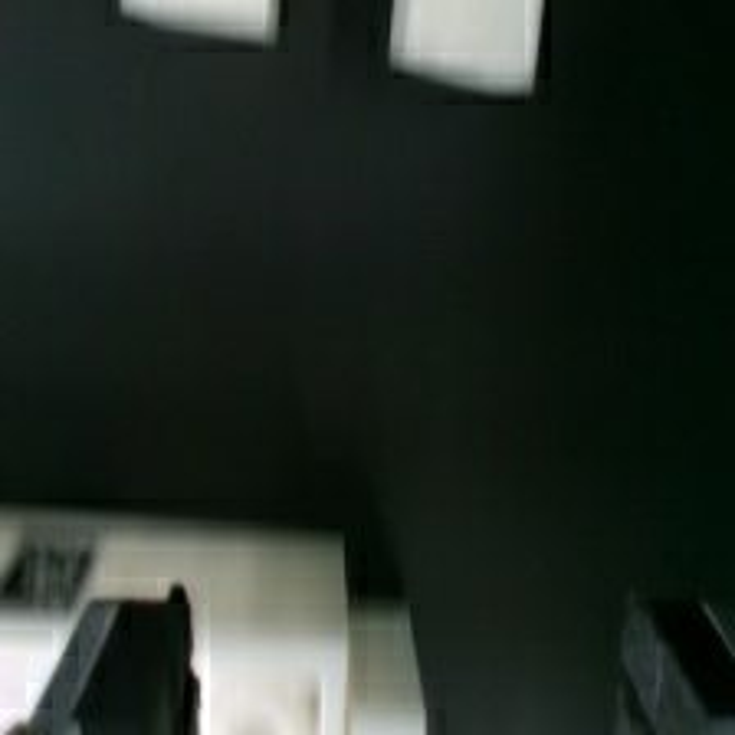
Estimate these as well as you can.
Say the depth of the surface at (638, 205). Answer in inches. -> 6.3 in from the camera.
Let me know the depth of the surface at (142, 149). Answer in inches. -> Roughly 5.6 in.
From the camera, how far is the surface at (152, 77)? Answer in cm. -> Somewhere near 14.0 cm.
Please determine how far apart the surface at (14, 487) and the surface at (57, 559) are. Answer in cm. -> Best guess: 2.1 cm.
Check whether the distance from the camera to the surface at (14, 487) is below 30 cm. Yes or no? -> yes
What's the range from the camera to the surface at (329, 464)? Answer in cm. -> The surface at (329, 464) sits about 16.0 cm away.
